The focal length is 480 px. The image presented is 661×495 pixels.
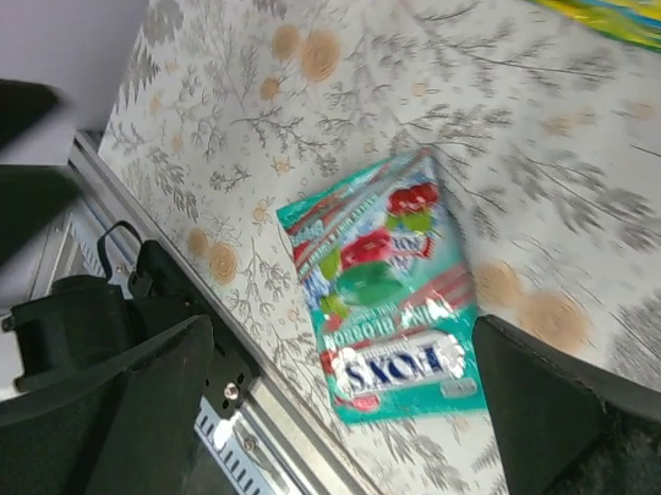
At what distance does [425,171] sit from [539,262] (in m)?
0.09

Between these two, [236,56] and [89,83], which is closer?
[236,56]

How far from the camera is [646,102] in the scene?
9.86 inches

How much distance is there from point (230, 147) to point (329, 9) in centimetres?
14.6

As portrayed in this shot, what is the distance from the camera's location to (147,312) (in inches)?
16.54

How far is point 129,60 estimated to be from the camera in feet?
1.78

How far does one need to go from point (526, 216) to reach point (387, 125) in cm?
11.9

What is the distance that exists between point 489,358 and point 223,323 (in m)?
0.35

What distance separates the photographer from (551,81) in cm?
27.9

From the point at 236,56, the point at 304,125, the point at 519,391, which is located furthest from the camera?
the point at 236,56

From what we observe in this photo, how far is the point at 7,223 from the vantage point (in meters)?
0.15

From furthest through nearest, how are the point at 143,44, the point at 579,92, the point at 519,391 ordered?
the point at 143,44
the point at 579,92
the point at 519,391

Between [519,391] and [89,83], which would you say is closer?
[519,391]

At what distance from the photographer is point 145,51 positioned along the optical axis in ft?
1.70

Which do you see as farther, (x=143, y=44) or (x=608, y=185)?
(x=143, y=44)

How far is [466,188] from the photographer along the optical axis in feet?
1.02

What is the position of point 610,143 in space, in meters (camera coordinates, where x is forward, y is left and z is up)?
(0.261, -0.155, 0.058)

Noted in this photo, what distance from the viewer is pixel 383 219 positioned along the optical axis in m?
0.32

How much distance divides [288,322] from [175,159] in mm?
212

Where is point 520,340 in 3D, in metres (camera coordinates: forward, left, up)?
(0.113, -0.046, -0.022)

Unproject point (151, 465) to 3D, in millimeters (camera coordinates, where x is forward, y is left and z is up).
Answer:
(102, 39, -47)

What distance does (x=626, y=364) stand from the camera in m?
0.26
